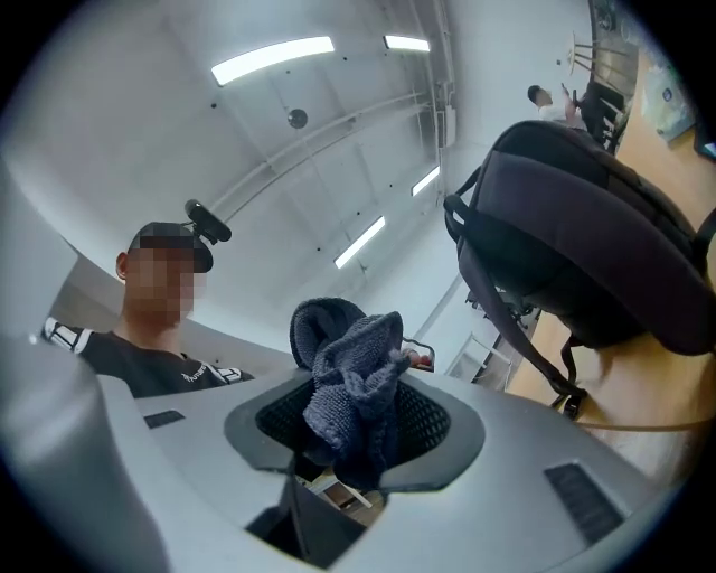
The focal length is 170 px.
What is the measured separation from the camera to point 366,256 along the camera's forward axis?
389.1 centimetres

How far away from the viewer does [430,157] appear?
3.61 meters

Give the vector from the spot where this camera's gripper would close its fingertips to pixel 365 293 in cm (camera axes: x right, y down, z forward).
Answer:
(25.6, 17.4, 386.6)

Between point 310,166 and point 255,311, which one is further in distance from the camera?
point 255,311

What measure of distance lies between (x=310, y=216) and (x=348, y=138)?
4.547ft

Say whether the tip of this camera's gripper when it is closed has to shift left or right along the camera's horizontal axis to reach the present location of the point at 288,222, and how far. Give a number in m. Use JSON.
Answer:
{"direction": "left", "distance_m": 1.016}

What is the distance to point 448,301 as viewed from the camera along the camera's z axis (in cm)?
334.3

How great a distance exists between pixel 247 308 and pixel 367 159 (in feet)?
11.06

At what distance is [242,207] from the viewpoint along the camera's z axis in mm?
1856

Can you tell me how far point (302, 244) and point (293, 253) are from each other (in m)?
0.22

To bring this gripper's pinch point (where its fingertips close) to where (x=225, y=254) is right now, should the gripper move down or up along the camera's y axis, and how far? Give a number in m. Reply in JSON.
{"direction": "up", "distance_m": 0.464}

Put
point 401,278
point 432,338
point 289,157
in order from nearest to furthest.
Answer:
1. point 289,157
2. point 432,338
3. point 401,278

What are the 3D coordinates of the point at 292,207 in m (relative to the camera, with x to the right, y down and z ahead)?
(-0.936, -1.155, 2.351)

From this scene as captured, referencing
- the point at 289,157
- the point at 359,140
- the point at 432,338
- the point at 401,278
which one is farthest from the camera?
the point at 401,278

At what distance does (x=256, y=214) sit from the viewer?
2041 mm

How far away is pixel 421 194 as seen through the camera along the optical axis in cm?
407.9

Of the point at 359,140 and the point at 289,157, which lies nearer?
the point at 289,157

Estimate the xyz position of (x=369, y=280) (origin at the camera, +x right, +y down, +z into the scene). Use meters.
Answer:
(0.368, -0.093, 4.118)

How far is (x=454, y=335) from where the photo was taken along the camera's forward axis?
3.01 meters

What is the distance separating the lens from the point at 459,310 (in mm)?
3197

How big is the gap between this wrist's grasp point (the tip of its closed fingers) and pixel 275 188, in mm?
2570

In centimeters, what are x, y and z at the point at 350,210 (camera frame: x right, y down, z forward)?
(-7.4, -138.3, 305.7)

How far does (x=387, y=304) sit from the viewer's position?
12.085 ft

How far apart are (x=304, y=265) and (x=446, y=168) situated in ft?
15.63

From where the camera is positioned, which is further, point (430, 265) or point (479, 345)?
point (430, 265)

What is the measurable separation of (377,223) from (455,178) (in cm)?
351.3

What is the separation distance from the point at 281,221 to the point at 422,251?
325.3 centimetres
